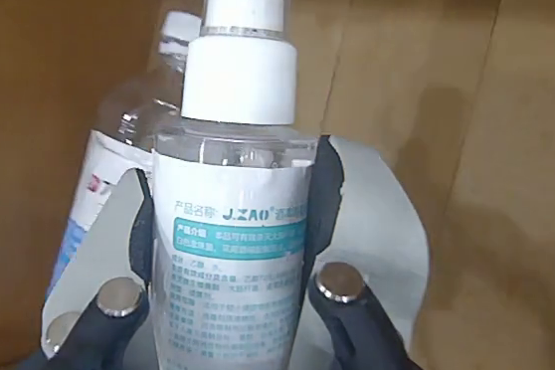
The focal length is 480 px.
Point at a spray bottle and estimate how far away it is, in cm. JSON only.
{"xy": [238, 70], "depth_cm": 10.2}
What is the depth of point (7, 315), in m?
0.23
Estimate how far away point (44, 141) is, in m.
0.23
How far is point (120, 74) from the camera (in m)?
0.27
